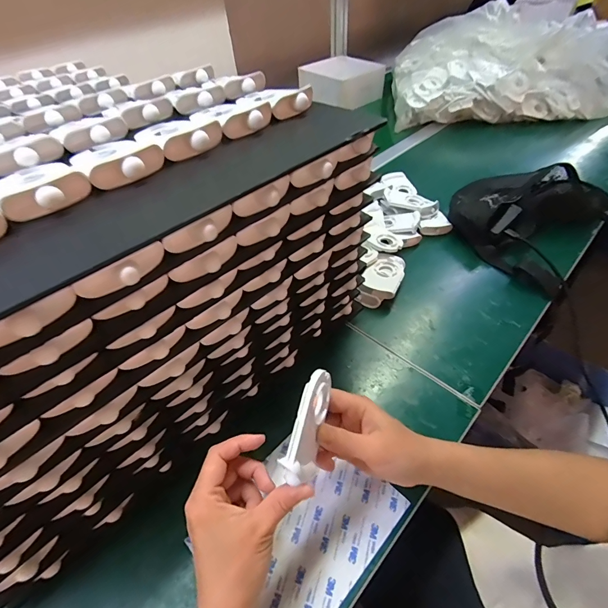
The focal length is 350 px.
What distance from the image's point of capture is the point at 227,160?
0.32 metres

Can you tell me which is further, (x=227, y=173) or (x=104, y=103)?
(x=104, y=103)

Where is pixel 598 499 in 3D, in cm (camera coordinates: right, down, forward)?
(26.9, 17.8, 31.6)

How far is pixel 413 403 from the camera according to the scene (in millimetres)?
416

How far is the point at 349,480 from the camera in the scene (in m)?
0.36

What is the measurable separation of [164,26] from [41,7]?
1.407 feet

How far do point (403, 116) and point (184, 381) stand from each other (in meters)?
1.04

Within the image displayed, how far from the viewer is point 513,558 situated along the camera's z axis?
42.6cm

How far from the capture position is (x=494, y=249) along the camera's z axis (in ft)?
1.92

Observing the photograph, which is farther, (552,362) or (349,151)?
(552,362)

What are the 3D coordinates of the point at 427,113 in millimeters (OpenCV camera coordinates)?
(356, -547, 997)

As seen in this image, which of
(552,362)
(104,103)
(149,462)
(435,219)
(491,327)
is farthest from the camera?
(552,362)

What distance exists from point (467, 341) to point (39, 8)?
1821mm

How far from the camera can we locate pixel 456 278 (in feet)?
1.88

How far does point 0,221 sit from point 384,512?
1.296 ft

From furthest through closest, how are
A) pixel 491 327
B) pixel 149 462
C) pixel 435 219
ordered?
pixel 435 219, pixel 491 327, pixel 149 462

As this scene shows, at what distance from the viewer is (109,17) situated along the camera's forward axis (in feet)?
4.33

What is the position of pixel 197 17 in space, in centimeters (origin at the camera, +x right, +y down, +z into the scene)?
(-40.1, -108.1, 130.6)

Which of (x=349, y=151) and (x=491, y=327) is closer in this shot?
(x=349, y=151)

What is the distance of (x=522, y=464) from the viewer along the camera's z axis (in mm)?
327

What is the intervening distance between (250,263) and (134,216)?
0.10 metres

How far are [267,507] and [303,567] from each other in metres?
0.10

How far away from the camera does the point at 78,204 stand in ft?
0.85
